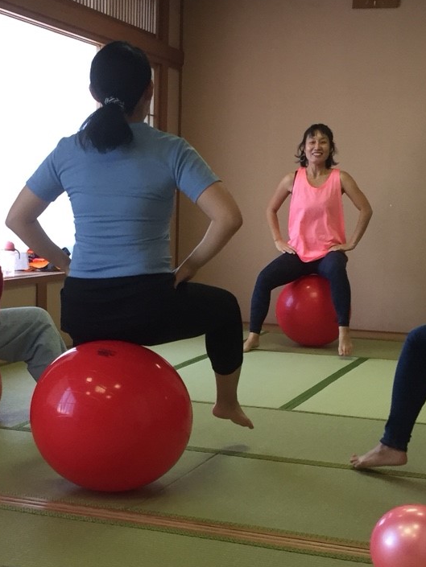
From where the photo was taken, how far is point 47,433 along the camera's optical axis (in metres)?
2.75

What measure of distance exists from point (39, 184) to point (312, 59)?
422 centimetres

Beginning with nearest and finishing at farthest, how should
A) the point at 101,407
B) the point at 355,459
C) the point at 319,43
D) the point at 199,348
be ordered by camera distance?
the point at 101,407 < the point at 355,459 < the point at 199,348 < the point at 319,43

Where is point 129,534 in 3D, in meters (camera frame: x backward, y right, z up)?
(-2.46, -0.22, -0.66)

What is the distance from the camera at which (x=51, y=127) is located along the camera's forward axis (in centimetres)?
604

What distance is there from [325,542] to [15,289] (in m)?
3.27

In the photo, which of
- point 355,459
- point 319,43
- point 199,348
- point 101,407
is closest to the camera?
point 101,407

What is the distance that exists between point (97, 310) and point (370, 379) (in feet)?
7.79

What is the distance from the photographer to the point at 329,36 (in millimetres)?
6790

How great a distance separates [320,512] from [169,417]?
0.52 meters

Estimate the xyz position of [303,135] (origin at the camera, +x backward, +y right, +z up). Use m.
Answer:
(-6.56, 0.61, 0.98)

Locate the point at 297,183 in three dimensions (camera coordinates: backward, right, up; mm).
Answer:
(-5913, 511, 595)

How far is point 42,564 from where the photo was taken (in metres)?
2.20

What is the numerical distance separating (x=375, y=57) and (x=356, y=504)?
452cm

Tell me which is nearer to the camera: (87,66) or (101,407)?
(101,407)

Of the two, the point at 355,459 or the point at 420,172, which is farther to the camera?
the point at 420,172

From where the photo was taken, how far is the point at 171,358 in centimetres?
535

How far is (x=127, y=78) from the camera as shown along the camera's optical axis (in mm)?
2765

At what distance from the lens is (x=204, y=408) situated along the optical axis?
4.09 meters

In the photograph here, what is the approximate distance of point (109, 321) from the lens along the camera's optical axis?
9.47ft

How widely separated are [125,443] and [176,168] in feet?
2.66

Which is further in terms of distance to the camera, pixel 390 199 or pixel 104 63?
pixel 390 199

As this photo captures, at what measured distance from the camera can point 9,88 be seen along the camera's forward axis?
5.59m
